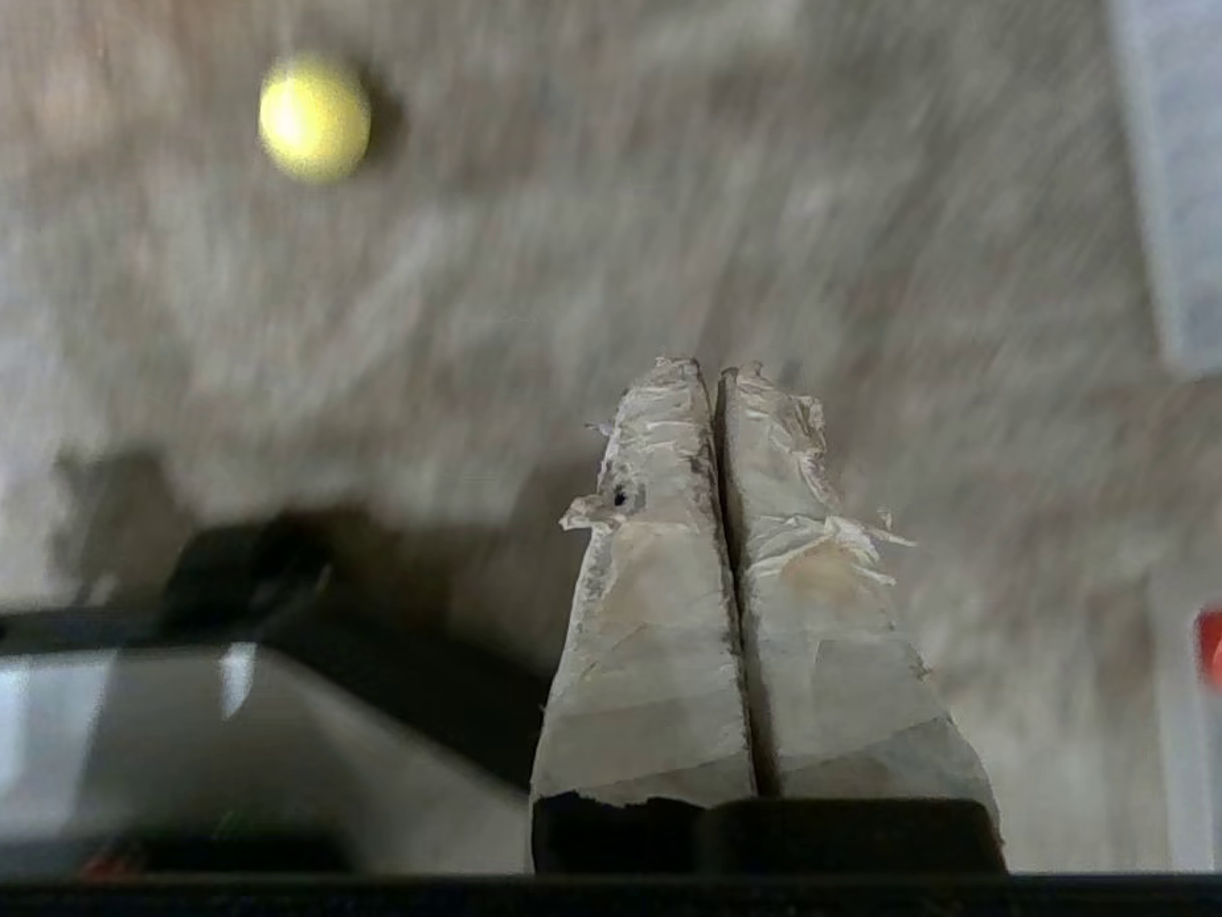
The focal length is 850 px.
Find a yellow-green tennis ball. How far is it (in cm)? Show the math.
Position in the image: (312, 114)
Edge pixels: (314, 56), (314, 181)
Span in the image = 181 - 56 = 125 px
Physical span ≈ 7.5 cm
Depth = focal length · physical span / span in the image = 850 · 7.5 / 125 = 51.0 cm
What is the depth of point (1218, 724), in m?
0.599
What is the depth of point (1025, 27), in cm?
51.6
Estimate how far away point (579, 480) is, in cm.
61.0
